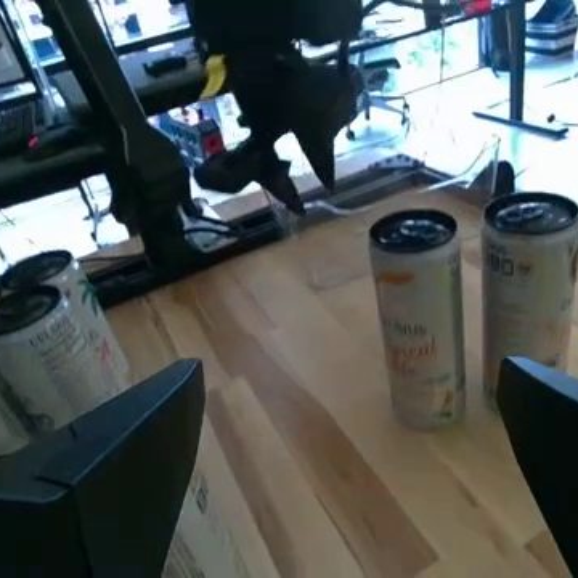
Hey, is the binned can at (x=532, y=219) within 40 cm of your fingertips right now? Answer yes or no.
Yes
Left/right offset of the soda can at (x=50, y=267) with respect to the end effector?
Probably 20.1 cm left.
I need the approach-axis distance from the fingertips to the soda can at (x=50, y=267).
Estimated 26.6 cm.
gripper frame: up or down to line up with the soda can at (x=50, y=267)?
Move the gripper down.
